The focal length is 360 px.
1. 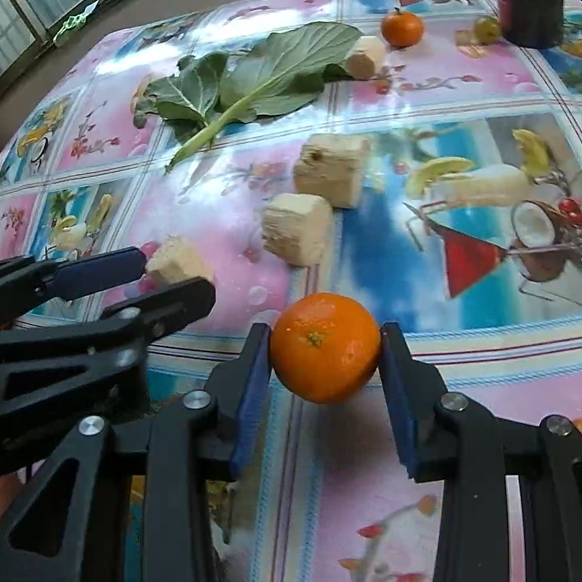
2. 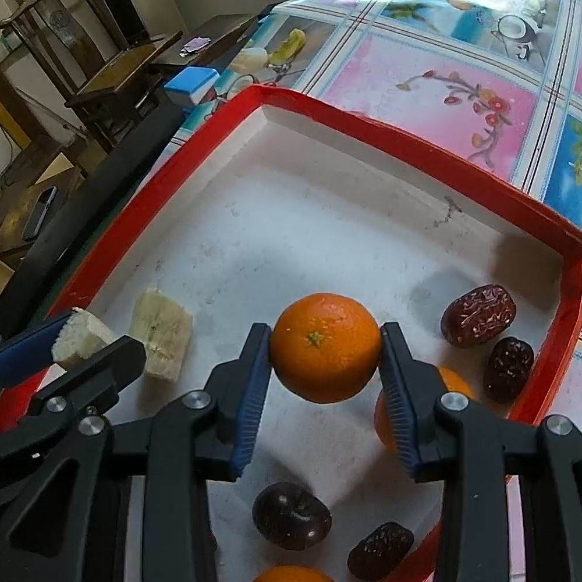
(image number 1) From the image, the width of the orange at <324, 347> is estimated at 0.034 meters.
